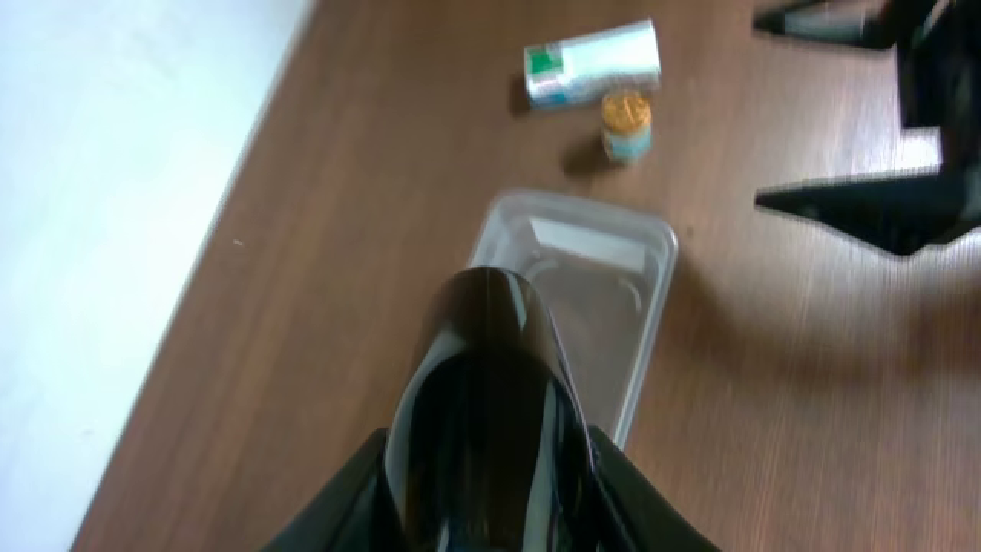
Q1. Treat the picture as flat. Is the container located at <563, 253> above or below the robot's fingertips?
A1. The container located at <563, 253> appears above the robot's fingertips in the picture.

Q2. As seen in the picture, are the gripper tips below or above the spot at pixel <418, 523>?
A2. In the picture, the gripper tips are above the spot at pixel <418, 523>.

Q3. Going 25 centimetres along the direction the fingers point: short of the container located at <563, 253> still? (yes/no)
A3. Yes.

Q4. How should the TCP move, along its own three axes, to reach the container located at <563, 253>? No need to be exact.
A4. Go 6 centimetres to the right, 11 centimetres down and 34 centimetres forward.

